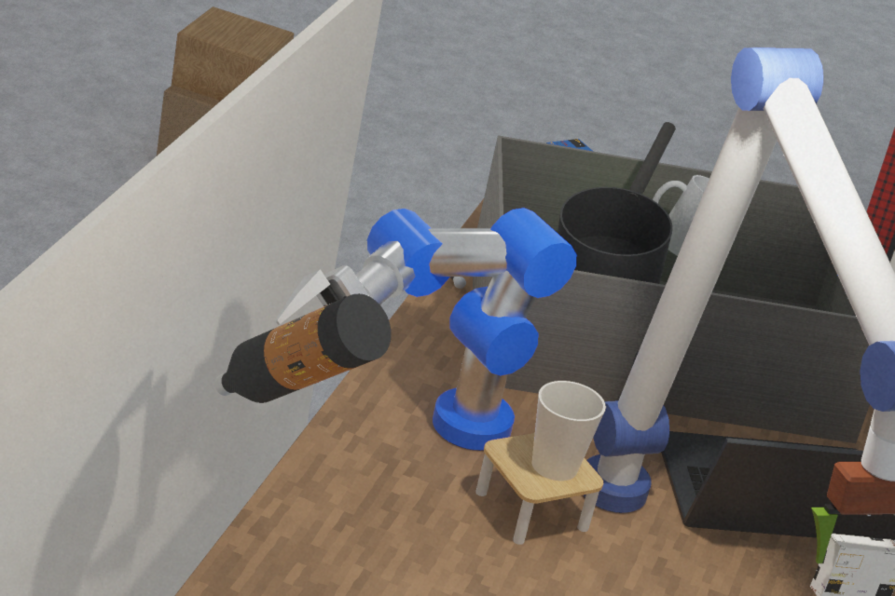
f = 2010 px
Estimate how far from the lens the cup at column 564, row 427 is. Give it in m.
The camera sees the cup at column 564, row 427 at a depth of 2.67 m.

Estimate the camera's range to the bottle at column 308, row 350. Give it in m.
From the lens, the bottle at column 308, row 350 is about 2.56 m away.

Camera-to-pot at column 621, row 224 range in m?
The camera sees the pot at column 621, row 224 at a depth of 3.11 m.

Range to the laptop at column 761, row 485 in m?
The camera sees the laptop at column 761, row 485 at a depth of 2.76 m.

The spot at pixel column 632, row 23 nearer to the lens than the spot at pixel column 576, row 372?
No.

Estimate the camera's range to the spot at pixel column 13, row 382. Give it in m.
In this image, the depth of the spot at pixel column 13, row 382 is roughly 2.47 m.

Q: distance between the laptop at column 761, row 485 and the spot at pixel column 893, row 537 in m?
The Euclidean distance from the laptop at column 761, row 485 to the spot at pixel column 893, row 537 measures 0.25 m.

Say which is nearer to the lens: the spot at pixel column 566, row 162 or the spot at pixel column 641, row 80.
Between the spot at pixel column 641, row 80 and the spot at pixel column 566, row 162, the nearer to the camera turns out to be the spot at pixel column 566, row 162.

